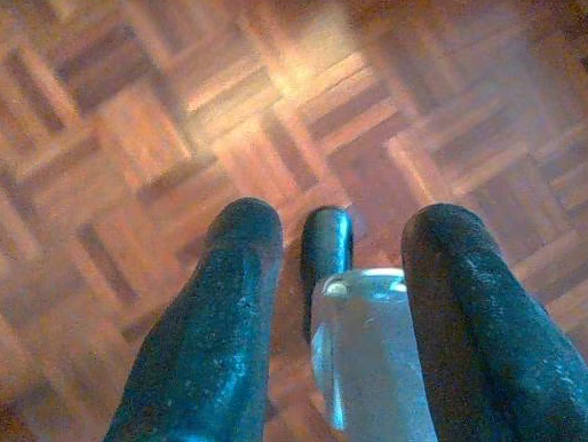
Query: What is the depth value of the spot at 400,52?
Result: The spot at 400,52 appears at a camera distance of 63.4 centimetres.
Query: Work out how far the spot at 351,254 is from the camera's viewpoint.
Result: The spot at 351,254 sits 64.3 centimetres from the camera.
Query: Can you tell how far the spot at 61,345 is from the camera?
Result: The spot at 61,345 lies at roughly 67.6 centimetres from the camera.
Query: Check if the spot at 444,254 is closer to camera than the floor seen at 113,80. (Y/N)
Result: Y.
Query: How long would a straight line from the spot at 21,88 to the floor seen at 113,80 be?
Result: Going straight from the spot at 21,88 to the floor seen at 113,80 covers 13.0 centimetres.
